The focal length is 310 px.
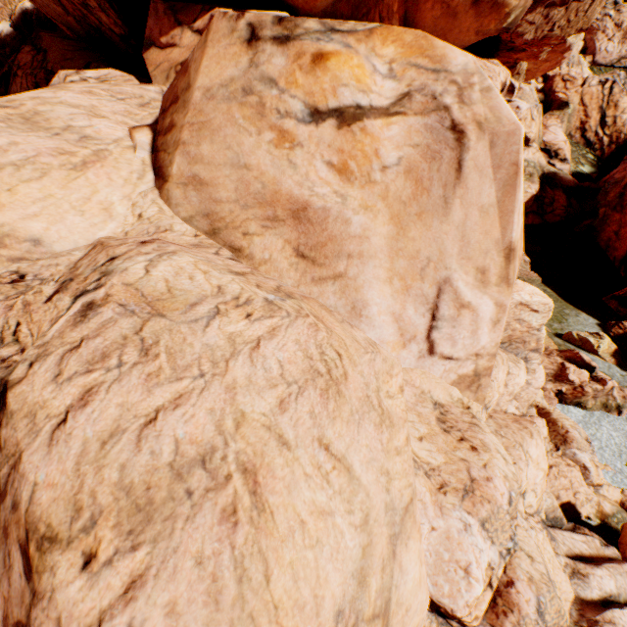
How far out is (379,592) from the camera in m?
2.12

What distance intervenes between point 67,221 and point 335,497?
4.86 metres

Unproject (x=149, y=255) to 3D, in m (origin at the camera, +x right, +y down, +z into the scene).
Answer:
(-1.88, -0.67, 3.59)

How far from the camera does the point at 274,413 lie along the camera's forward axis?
8.23 feet

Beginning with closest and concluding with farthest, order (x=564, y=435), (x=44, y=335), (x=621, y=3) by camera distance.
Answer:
(x=44, y=335)
(x=564, y=435)
(x=621, y=3)

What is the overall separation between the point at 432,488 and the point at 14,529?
147 inches

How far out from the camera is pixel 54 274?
371 cm

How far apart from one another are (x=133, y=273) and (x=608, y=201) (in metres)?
34.9

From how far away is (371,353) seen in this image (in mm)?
3281

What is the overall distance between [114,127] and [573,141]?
163 feet

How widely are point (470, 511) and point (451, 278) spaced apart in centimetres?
290

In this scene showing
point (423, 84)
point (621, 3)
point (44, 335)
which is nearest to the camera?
point (44, 335)

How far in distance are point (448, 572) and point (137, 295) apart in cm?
413

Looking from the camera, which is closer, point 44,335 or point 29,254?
point 44,335

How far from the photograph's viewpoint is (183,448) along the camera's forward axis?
87.0 inches

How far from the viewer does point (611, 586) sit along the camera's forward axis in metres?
4.95

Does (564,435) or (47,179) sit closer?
(47,179)

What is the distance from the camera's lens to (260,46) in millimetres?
4637

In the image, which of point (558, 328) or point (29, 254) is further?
point (558, 328)

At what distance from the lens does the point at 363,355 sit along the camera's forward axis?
322cm

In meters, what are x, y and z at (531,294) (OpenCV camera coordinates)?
(6.74, -0.59, 9.69)

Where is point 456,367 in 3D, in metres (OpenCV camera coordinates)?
(2.15, 0.82, 4.73)

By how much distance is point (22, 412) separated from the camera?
2.38 metres
